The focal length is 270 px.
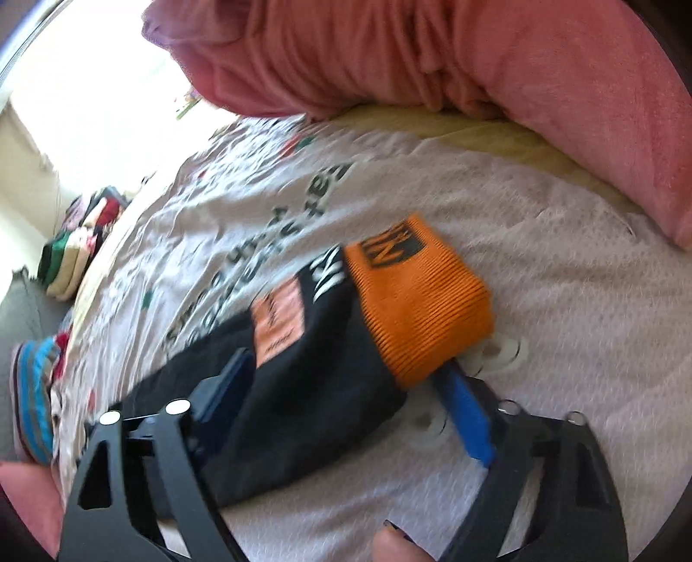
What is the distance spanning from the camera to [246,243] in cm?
21.2

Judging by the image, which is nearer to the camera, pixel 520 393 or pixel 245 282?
pixel 520 393

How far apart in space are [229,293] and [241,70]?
0.274 meters

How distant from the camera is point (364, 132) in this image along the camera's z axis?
23.3cm

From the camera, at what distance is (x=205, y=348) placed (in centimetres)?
17.0

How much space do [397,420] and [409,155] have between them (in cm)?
17.5

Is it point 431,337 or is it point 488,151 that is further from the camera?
point 488,151

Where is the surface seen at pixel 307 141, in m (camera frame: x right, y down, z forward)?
(-0.042, -0.164, 0.272)

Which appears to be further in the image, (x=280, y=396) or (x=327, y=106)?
(x=327, y=106)

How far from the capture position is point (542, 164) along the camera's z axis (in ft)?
0.406

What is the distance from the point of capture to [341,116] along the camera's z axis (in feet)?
0.941

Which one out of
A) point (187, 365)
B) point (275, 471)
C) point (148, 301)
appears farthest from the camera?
point (148, 301)

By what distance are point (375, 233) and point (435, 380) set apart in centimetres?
9.2

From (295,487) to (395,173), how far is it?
7.75 inches

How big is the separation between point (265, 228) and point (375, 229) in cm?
9.9

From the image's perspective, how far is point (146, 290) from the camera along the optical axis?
11.67 inches

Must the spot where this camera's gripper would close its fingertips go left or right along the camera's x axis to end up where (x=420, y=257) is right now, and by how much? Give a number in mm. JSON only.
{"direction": "right", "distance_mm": 33}

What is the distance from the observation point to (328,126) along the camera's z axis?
0.916 feet

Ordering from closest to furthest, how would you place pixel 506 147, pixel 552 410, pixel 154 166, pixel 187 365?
pixel 552 410 → pixel 506 147 → pixel 187 365 → pixel 154 166

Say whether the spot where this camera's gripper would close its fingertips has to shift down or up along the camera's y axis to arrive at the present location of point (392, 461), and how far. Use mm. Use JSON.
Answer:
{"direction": "down", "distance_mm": 35}

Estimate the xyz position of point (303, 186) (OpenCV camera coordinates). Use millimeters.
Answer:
(-33, -80, 205)

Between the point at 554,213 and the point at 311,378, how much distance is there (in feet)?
0.491

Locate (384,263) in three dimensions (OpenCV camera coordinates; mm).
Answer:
(19, -10, 124)

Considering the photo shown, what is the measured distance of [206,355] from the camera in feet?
0.546

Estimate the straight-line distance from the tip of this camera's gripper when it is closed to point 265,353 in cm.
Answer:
4.3

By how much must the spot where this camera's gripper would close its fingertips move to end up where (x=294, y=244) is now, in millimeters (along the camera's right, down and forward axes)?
(-35, -64, 51)

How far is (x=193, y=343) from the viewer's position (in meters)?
0.180
